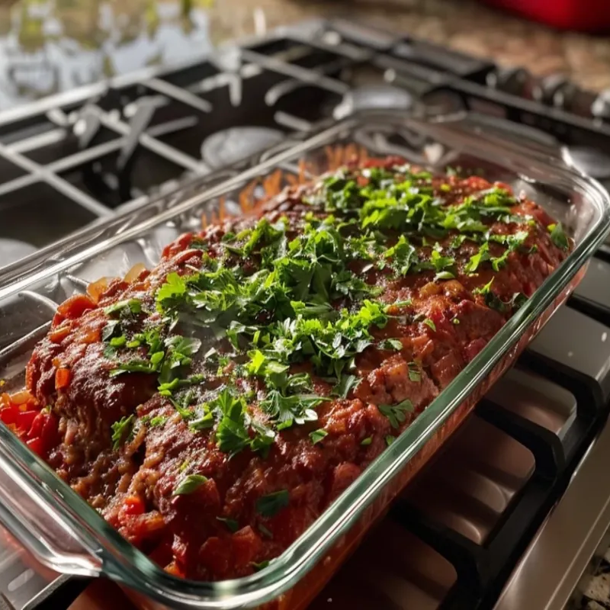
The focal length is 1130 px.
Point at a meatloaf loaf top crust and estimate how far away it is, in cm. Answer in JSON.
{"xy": [276, 354], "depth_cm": 40.6}
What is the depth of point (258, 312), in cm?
42.7
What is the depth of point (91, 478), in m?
0.38
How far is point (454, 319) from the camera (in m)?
0.43
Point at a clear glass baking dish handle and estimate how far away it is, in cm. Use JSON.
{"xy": [20, 522], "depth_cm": 36.3}
